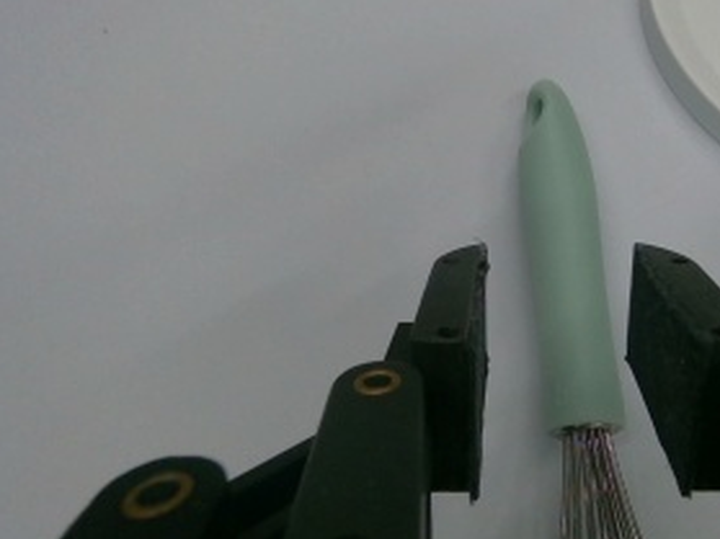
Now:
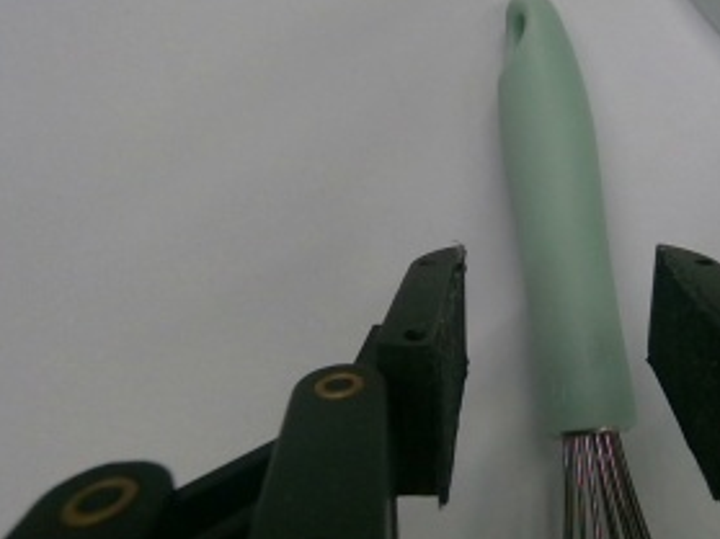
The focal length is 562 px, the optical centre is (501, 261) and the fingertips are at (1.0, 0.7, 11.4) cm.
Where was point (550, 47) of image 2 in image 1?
[563, 127]
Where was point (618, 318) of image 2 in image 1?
[609, 322]
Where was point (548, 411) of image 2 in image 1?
[549, 410]
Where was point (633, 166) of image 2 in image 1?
[626, 224]
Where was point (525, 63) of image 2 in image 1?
[541, 137]
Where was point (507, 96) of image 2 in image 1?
[525, 163]
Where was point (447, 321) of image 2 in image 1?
[477, 318]
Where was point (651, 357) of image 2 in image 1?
[629, 355]
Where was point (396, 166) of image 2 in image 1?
[427, 212]
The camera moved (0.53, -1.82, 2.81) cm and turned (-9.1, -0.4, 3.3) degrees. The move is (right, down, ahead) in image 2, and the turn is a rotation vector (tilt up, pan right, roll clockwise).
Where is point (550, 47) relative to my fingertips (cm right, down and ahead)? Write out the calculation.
Match in image 1: (563, 127)
Lens distortion: small
Corrected for the turn = (563, 127) rotated by (9.1, 0.4, -3.3) degrees = (559, 24)
Parallax in y = 24 - 47 = -23 px
Pixels from centre = 24 - 261 = -237 px
Depth = (focal length * move down - pixels from centre * move ahead) / parallax = (562 * (-1.82) - (-237) * 2.81) / (-23) = (-1022.84 - (-665.97)) / (-23) = -356.87 / (-23) = 15.5 cm
Right of the camera = (x - centre x) * depth / focal length = (550 - 501) * 15.5 / 562 = 1.4 cm
Down from the camera = (y - centre y) * depth / focal length = (47 - 261) * 15.5 / 562 = -5.9 cm
Offset = (right, down, depth) - fingertips = (1.4, -5.9, 15.5) - (1.0, 0.7, 11.4) = (0.4, -6.6, 4.1) cm
If I closed now, would that point be between the fingertips? no
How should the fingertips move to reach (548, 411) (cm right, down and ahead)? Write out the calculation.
Match in image 1: (549, 410)
Lens distortion: small
Corrected for the turn = (549, 410) rotated by (9.1, 0.4, -3.3) degrees = (557, 315)
Parallax in y = 315 - 411 = -96 px
Pixels from centre = 315 - 261 = 54 px
Depth = (focal length * move down - pixels from centre * move ahead) / parallax = (562 * (-1.82) - 54 * 2.81) / (-96) = (-1022.84 - 151.74) / (-96) = -1174.58 / (-96) = 12.2 cm
Right of the camera = (x - centre x) * depth / focal length = (548 - 501) * 12.2 / 562 = 1.0 cm
Down from the camera = (y - centre y) * depth / focal length = (411 - 261) * 12.2 / 562 = 3.3 cm
Offset = (right, down, depth) - fingertips = (1.0, 3.3, 12.2) - (1.0, 0.7, 11.4) = (0.0, 2.6, 0.8) cm
If I closed now, would that point be between the fingertips? no
